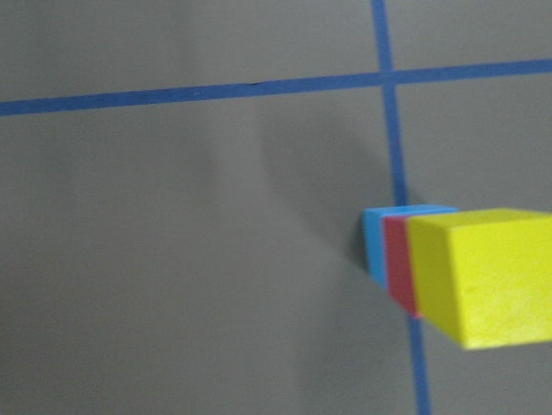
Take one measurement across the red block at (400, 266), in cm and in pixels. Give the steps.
True span ≈ 5.1 cm
Opposite edges: (394, 217), (405, 308)
Apparent span = √((405 - 394)² + (308 - 217)²) = 92 px
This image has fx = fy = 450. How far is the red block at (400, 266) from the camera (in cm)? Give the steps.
Distance = focal length × true span / apparent span = 450 × 5.1 / 92 = 24.9 cm
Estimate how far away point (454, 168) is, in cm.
32.2
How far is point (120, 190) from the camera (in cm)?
32.0
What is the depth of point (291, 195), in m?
0.321
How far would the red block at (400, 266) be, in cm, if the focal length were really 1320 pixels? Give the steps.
Distance = focal length × true span / apparent span = 1320 × 5.1 / 92 = 73.2 cm
